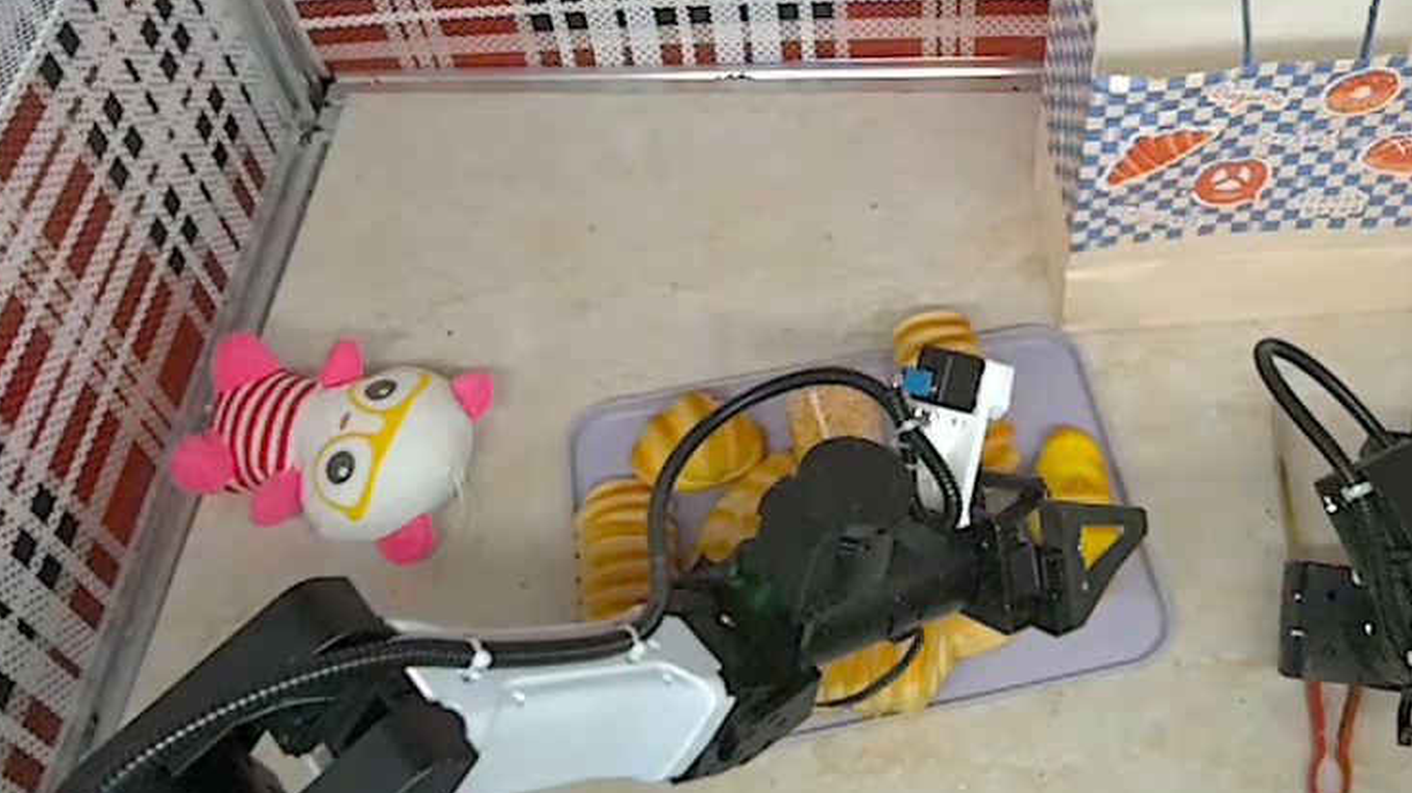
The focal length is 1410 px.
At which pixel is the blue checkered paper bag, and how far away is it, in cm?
(1268, 95), 88.8 cm
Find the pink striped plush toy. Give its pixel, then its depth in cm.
(350, 446), 91.7 cm
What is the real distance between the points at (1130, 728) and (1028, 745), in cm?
6.4
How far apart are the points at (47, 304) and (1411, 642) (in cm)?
85.6
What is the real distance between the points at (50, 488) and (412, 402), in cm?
23.6
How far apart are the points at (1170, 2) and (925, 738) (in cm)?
50.4
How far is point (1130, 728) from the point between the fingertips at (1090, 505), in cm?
16.3
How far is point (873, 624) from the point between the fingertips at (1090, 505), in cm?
16.6
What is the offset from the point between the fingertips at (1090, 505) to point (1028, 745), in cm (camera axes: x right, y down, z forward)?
-3.2, 15.9, 5.0
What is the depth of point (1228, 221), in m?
0.989
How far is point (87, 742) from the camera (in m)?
0.910
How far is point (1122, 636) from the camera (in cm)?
90.5
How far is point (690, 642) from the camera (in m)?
0.643
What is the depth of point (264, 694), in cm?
47.1
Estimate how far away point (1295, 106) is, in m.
0.897
